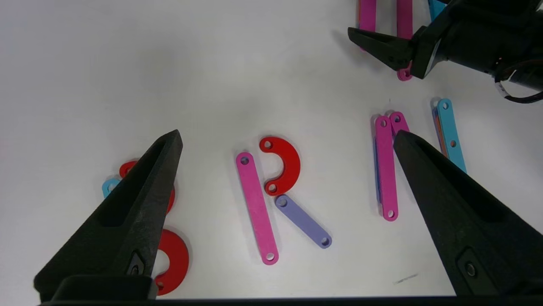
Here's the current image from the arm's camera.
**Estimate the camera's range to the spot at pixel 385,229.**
approximately 347 mm

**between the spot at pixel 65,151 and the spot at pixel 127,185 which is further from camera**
the spot at pixel 65,151

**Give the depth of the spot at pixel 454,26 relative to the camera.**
approximately 253 mm

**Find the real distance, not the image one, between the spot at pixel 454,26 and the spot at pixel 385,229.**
approximately 238 mm

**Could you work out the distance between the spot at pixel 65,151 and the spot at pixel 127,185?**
approximately 258 mm

